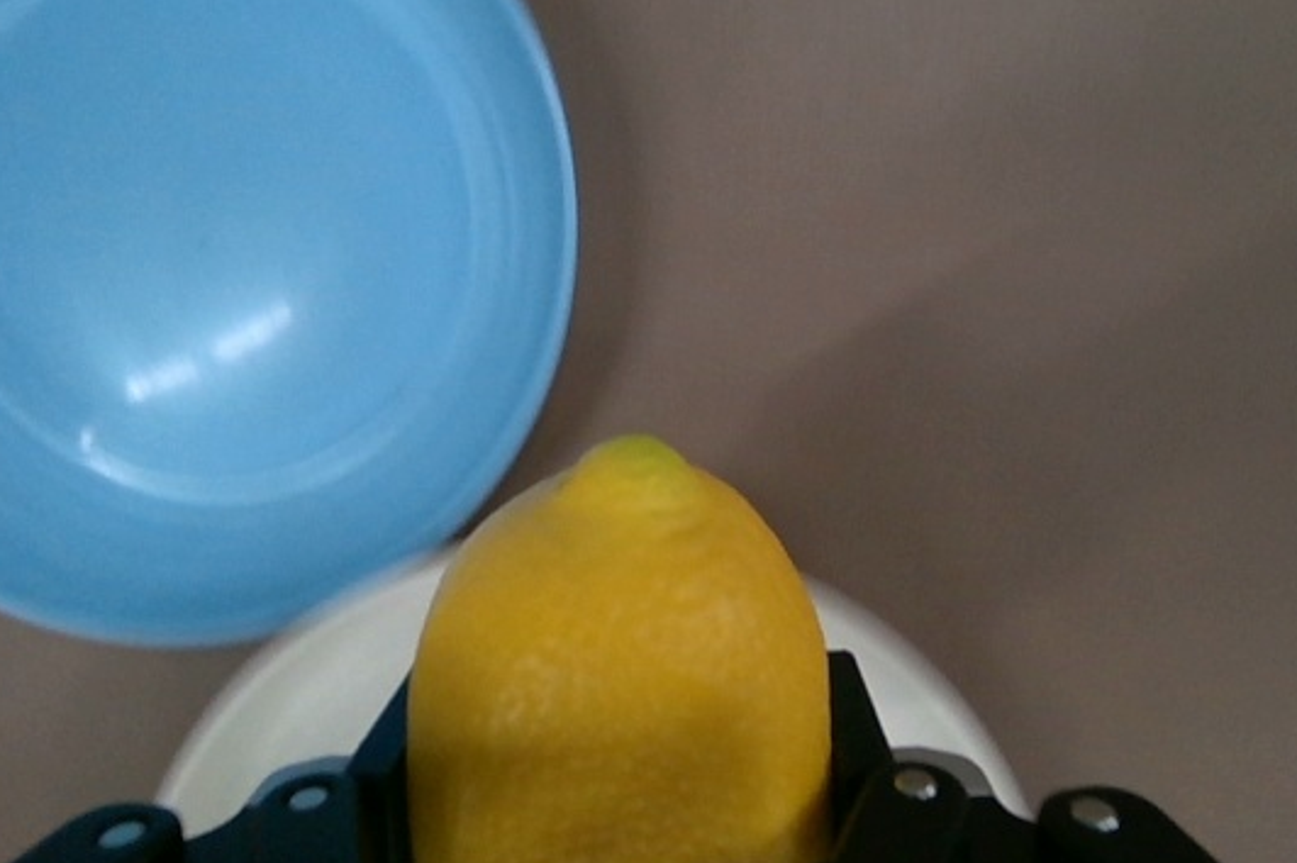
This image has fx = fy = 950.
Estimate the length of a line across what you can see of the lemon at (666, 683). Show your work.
Physical span ≈ 5.5 cm
Edge pixels: (410, 683), (825, 683)
Span in pixels = 825 − 410 = 415 px
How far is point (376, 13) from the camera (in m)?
0.220
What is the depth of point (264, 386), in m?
0.226
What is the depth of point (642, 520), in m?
0.128
